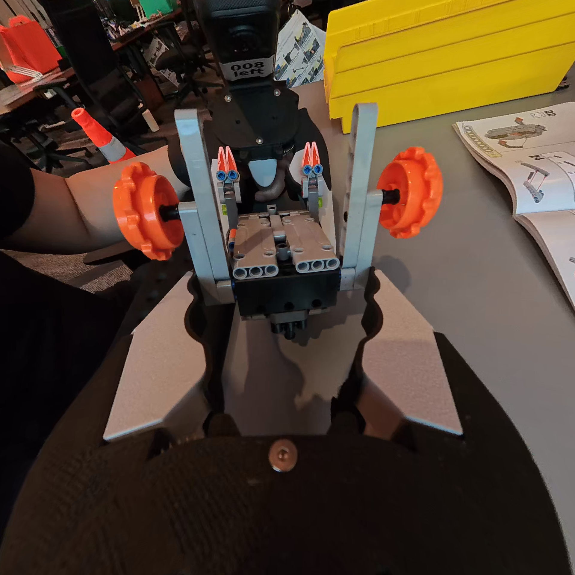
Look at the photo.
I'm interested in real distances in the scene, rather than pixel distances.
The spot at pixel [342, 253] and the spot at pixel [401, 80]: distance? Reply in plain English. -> About 318 millimetres, straight-line.
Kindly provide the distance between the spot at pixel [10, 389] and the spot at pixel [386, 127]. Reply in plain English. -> About 500 millimetres, straight-line.
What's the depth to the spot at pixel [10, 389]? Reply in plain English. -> 184 millimetres.
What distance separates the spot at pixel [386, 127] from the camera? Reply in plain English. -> The camera is 350 millimetres from the spot at pixel [386, 127].
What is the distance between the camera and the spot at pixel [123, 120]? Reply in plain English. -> Depth: 1885 millimetres.
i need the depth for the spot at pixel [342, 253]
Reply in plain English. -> It's about 126 millimetres away.
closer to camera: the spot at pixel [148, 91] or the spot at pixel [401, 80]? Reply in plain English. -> Should be the spot at pixel [401, 80].
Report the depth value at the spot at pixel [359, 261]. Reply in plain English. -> The camera is 126 millimetres from the spot at pixel [359, 261].
